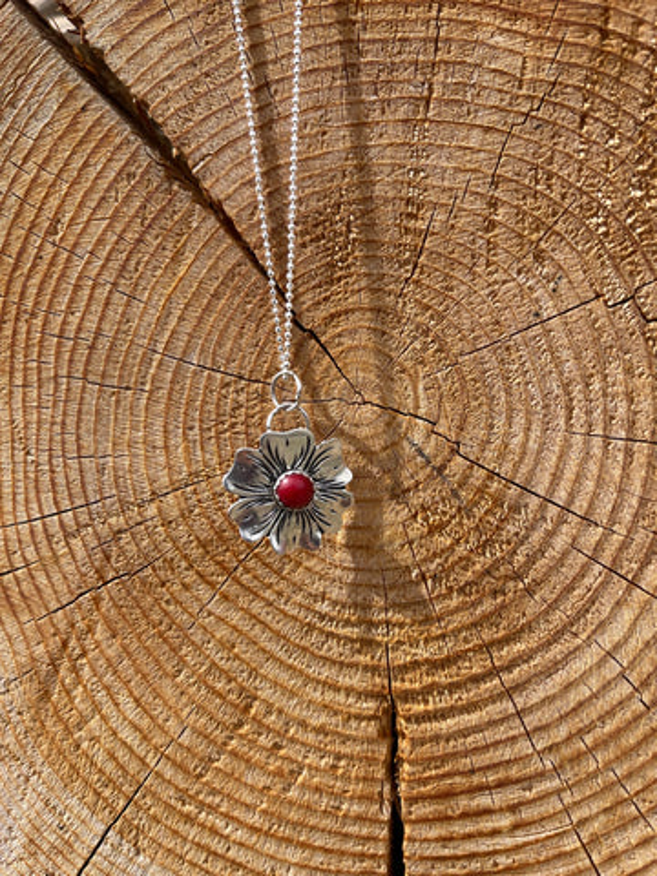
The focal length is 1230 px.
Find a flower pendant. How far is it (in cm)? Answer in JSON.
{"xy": [289, 490], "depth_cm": 19.8}
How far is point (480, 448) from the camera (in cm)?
19.6
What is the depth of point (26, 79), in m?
0.197
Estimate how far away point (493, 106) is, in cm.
19.0
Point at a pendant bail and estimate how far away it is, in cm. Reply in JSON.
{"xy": [287, 400], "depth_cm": 20.0}
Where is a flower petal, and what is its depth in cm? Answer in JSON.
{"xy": [287, 449], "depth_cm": 19.5}
